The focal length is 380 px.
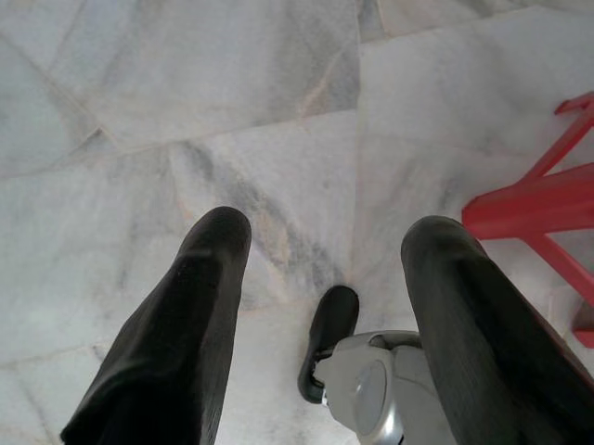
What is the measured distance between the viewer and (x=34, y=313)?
0.65 m

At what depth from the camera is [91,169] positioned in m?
0.68

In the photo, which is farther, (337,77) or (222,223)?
(337,77)

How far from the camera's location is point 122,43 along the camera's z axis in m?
0.71

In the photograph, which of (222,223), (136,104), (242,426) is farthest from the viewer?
(136,104)

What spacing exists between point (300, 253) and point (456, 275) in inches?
23.65

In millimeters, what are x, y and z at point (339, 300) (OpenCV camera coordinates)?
(67, 134, 637)

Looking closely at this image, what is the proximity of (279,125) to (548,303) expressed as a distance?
588 mm

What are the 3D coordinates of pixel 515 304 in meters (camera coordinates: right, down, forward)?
(0.037, 0.014, 0.065)

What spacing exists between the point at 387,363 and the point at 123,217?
556 mm

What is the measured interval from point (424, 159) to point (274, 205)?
29.3 centimetres

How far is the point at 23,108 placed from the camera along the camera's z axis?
694 mm

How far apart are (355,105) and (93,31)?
51.9 centimetres

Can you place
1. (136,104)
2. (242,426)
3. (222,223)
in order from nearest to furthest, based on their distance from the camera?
(222,223), (242,426), (136,104)

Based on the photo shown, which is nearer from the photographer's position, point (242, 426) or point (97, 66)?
point (242, 426)

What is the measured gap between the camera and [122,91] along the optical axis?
0.70 metres

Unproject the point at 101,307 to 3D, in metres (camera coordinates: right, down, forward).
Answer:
(-0.348, 0.150, 0.657)

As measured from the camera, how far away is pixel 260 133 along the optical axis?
2.292 ft

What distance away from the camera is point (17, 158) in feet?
2.24

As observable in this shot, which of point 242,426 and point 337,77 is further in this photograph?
point 337,77

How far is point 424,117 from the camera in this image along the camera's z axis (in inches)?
28.09

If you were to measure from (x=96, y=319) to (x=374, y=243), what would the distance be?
19.95 inches

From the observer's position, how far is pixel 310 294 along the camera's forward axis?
0.67 meters
